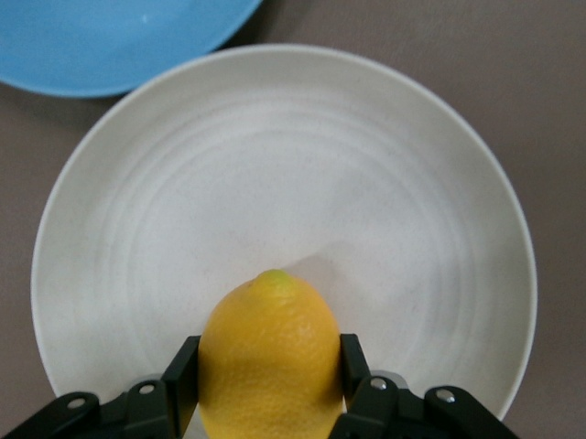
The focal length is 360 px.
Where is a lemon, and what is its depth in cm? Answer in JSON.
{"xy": [269, 377], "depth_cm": 12.2}
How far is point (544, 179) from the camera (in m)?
0.17
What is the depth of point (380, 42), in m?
0.17
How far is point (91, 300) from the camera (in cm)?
16.2
